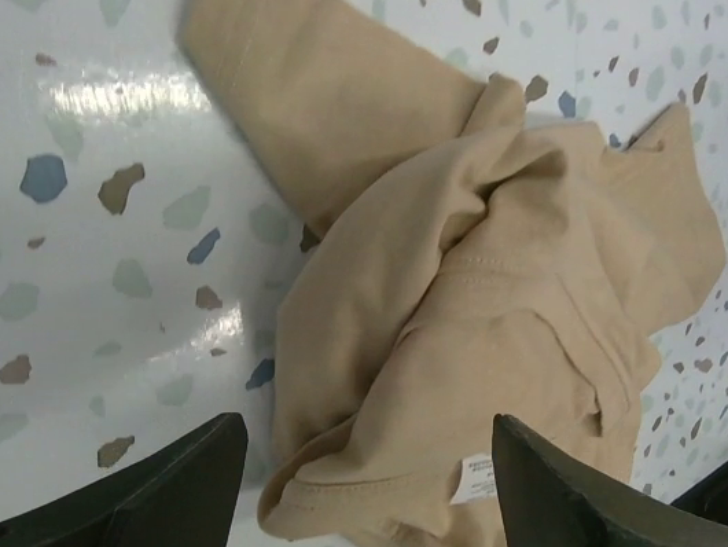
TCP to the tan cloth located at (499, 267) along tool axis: 2.1 in
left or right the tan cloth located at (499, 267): right
